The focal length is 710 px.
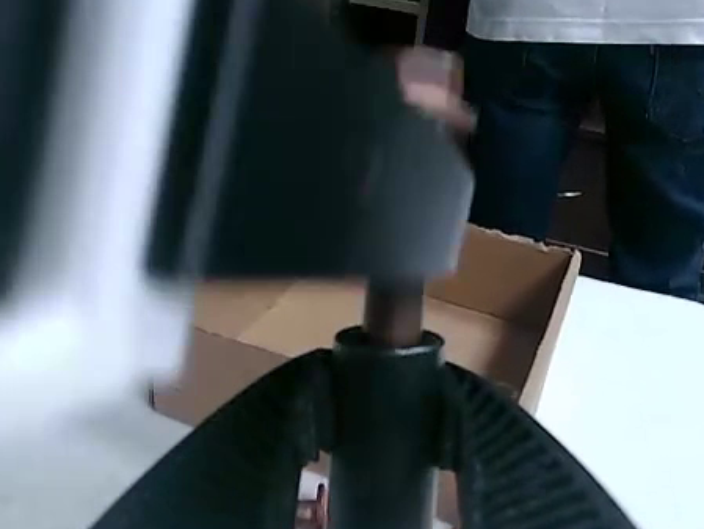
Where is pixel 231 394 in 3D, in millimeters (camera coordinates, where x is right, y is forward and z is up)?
(-49, 296, -54)

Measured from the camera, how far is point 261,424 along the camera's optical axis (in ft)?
0.36

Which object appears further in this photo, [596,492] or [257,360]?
[257,360]

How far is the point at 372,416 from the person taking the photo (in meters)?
0.12

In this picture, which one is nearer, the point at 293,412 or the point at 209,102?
the point at 209,102

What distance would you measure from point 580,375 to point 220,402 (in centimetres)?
18.8

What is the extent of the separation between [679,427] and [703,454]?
0.02 meters

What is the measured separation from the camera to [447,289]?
1.370ft

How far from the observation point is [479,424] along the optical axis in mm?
109

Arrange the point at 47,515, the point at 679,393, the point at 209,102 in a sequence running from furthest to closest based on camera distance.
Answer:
the point at 679,393 > the point at 47,515 > the point at 209,102

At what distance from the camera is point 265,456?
0.340 feet

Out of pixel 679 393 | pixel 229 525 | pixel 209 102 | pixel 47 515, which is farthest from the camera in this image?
pixel 679 393

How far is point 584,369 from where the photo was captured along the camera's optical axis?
371 mm

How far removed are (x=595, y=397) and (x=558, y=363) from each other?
3.0 centimetres

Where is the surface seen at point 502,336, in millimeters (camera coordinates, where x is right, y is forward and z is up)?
(86, 396, -41)

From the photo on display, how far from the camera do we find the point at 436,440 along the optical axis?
5.14 inches

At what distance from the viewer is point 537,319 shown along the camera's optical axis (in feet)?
1.34

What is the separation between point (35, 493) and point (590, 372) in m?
0.26

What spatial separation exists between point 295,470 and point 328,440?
21mm

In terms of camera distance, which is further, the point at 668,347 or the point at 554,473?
the point at 668,347

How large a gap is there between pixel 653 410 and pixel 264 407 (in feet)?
0.94

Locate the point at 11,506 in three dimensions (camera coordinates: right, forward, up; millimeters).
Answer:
(-120, 260, -85)

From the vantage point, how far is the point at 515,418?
0.11 meters
